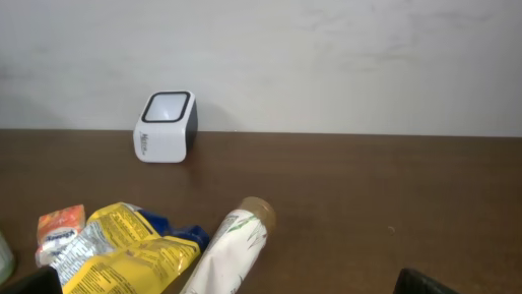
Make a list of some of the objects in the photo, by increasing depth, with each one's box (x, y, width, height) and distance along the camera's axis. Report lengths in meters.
- small orange white packet: [36, 204, 49, 63]; 0.362 m
- white box-shaped device: [133, 91, 65, 72]; 0.528 m

